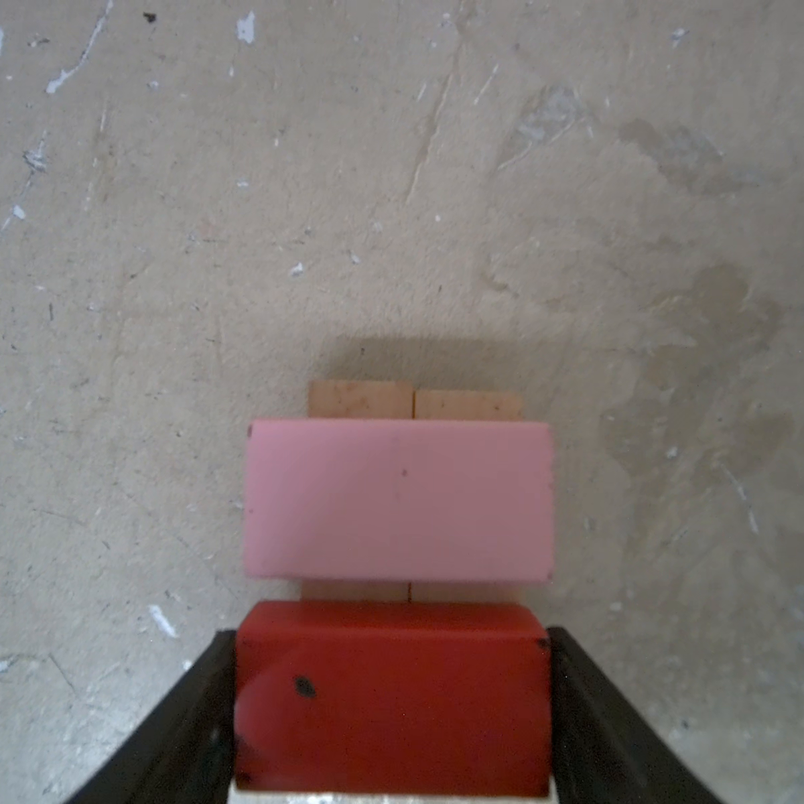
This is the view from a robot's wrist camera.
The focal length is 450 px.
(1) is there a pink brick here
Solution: Yes
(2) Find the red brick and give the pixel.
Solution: 390,695
